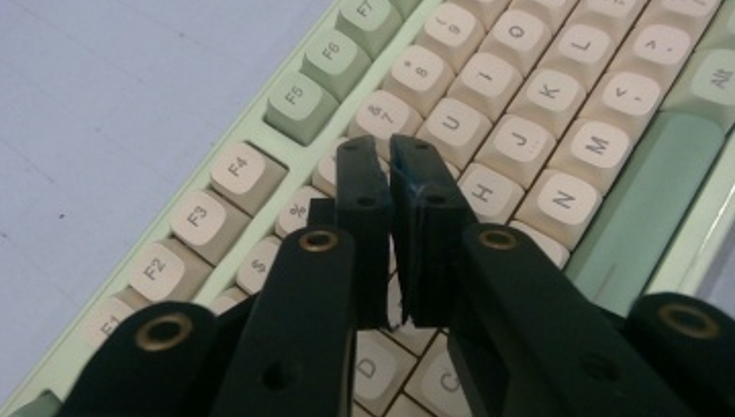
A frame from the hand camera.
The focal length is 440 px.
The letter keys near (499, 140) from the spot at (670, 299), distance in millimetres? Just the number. 71
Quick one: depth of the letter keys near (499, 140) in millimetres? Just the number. 128
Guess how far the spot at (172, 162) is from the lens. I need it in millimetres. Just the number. 186
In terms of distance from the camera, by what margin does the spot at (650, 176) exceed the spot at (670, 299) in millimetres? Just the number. 53
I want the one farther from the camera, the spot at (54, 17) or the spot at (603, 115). spot at (54, 17)
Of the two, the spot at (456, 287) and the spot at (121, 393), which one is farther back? spot at (456, 287)
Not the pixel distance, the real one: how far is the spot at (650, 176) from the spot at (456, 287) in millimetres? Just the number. 73
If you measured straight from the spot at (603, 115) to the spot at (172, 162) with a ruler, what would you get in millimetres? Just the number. 162
